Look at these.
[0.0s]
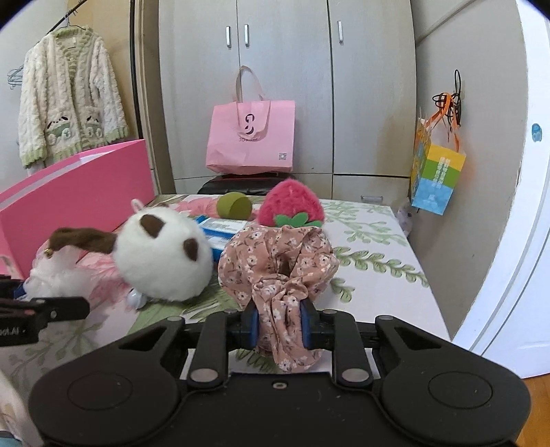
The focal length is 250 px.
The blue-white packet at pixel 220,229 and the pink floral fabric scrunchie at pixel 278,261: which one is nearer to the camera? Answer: pink floral fabric scrunchie
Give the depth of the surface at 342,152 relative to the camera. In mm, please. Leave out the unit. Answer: 945
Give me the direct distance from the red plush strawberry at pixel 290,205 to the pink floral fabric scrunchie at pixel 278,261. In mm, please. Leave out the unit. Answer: 107
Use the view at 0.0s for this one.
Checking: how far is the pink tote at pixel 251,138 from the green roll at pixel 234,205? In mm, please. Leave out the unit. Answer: 623
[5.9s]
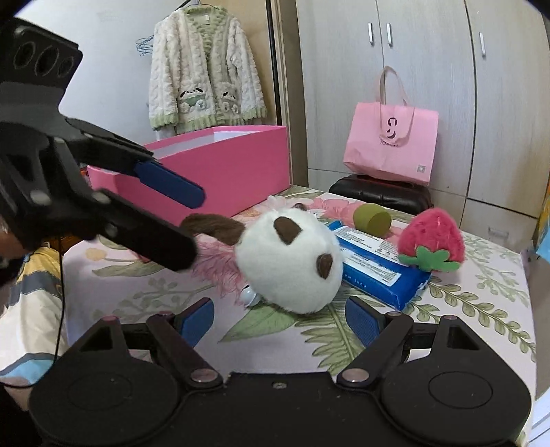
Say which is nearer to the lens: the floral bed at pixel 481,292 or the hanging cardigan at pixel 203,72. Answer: floral bed
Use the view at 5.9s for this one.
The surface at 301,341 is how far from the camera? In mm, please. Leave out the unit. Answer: 172
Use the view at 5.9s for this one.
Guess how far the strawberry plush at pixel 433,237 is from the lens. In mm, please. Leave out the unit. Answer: 180
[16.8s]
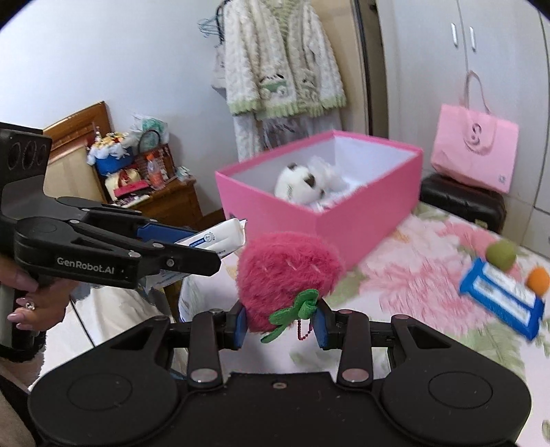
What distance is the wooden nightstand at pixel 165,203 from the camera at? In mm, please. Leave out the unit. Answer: 1123
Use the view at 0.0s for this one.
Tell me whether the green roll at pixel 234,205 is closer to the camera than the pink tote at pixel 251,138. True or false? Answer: true
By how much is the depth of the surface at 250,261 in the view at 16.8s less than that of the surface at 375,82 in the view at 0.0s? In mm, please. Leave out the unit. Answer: 660
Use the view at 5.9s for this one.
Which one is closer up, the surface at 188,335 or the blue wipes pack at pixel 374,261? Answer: surface at 188,335
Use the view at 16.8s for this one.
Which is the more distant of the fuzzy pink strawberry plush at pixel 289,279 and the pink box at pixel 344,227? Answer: pink box
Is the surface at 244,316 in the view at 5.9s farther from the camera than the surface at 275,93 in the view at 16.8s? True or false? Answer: false
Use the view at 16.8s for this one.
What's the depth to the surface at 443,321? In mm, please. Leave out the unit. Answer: 230
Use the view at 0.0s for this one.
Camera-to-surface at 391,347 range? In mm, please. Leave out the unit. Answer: 68
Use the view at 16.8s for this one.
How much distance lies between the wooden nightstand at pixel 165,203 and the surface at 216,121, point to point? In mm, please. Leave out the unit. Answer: 676
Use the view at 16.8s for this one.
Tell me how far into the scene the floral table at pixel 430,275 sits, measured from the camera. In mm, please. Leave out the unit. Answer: 287
